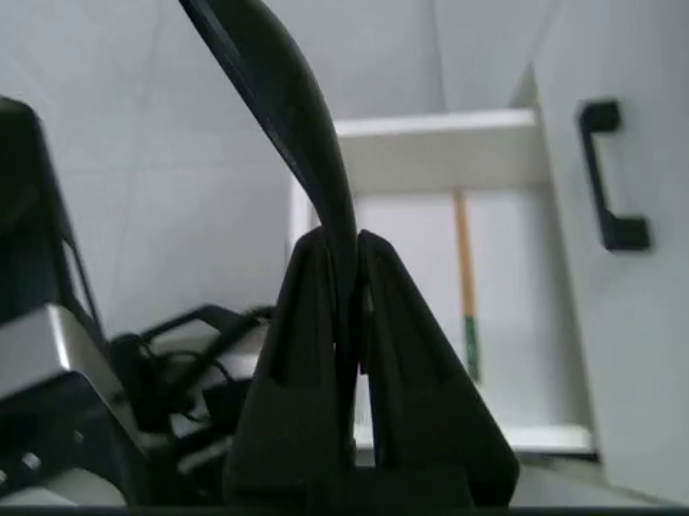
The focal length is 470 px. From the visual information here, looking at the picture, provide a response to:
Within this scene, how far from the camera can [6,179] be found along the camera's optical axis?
0.372 m

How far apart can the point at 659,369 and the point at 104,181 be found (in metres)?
1.237

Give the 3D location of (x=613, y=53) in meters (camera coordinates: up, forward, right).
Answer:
(0.138, 0.328, 0.180)

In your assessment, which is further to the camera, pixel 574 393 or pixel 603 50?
pixel 574 393

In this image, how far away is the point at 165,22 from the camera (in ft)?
4.291

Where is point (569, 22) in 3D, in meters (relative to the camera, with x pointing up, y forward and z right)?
(0.191, 0.392, 0.181)

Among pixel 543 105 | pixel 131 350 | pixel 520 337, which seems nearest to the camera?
pixel 543 105

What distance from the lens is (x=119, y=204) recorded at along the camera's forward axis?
1149 mm

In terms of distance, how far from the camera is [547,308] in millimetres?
568

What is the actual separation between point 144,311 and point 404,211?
71.0cm

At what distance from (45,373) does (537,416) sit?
1.586 feet

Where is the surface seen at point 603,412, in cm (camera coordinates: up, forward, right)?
(-11.3, 35.5, 18.7)

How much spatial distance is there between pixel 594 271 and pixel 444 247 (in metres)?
0.252

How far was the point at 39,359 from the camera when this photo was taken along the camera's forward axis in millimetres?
321

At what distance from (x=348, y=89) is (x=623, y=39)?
0.836m

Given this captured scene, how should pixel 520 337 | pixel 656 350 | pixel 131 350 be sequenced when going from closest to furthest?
pixel 656 350, pixel 520 337, pixel 131 350

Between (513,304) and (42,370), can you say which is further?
(513,304)

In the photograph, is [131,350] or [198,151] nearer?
[131,350]

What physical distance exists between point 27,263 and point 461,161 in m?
0.461

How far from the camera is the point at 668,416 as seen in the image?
0.282 m

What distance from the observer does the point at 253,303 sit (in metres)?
1.001

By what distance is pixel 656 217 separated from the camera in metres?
0.288

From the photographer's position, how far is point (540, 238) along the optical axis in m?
0.594
